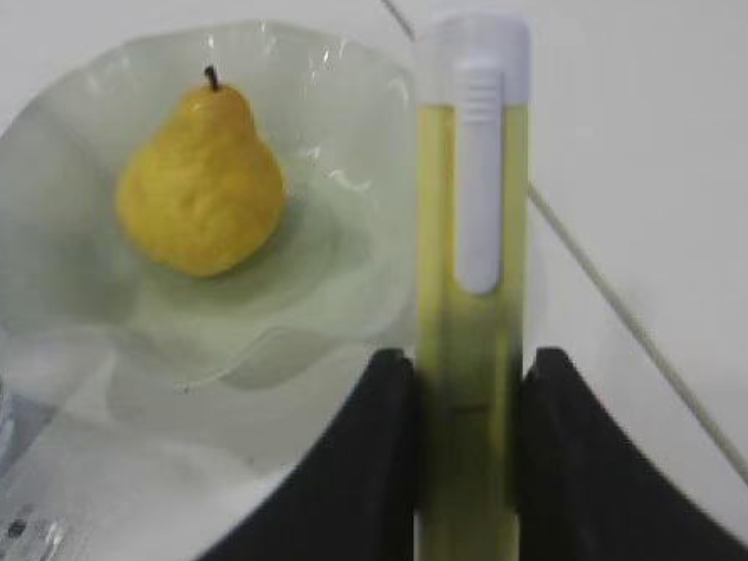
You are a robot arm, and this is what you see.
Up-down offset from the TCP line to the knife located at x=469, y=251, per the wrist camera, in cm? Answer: Up: 2.4 cm.
